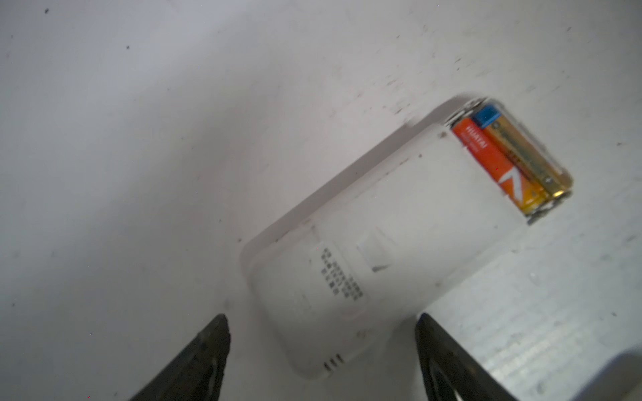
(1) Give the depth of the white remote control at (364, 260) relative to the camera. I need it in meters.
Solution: Around 0.091 m.
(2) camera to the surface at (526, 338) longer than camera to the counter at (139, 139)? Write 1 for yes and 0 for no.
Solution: 0
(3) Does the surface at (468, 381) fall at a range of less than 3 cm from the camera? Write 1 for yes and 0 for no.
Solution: 0
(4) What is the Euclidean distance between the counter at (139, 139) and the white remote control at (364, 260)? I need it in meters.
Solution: Looks like 0.146 m.
